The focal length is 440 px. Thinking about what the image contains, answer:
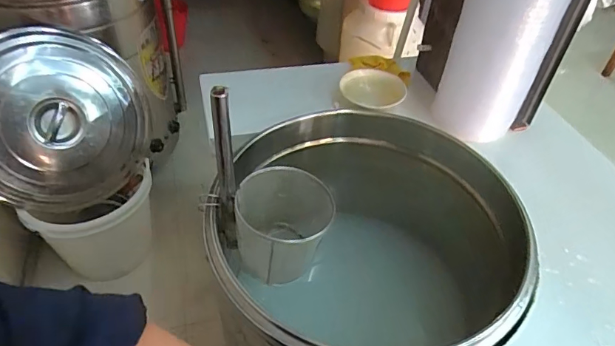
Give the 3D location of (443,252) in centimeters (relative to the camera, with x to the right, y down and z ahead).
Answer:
(37.8, 22.2, 122.8)

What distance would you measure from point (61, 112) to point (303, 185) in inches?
34.19

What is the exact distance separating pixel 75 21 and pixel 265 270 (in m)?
1.025

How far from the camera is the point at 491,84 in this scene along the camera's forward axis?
0.915 meters

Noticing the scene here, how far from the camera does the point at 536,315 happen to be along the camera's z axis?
65.8 cm

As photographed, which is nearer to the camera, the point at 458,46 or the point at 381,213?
the point at 458,46

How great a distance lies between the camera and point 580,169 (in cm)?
86.6

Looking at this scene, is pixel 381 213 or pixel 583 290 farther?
pixel 381 213

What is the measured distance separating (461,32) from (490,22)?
5.7 cm

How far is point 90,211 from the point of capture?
60.26 inches

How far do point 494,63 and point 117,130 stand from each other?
4.196 ft

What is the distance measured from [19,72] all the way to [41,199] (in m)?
0.361

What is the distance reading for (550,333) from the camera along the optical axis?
0.644 m

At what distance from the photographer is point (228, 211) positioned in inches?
28.93

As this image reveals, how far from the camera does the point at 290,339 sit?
22.47 inches

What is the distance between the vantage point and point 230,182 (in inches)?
27.06

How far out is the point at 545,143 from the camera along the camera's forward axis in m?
0.934

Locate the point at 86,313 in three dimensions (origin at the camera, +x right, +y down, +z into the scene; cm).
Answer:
(-15.1, 9.6, 30.1)

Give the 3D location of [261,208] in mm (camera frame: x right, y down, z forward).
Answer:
(-88, 67, 843)

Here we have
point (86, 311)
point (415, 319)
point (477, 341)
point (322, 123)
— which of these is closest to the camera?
point (86, 311)

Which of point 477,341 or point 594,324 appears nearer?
point 477,341

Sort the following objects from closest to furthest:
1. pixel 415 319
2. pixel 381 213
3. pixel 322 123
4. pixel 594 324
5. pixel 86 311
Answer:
pixel 86 311 < pixel 594 324 < pixel 322 123 < pixel 381 213 < pixel 415 319

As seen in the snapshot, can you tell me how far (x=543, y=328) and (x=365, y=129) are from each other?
18.63 inches
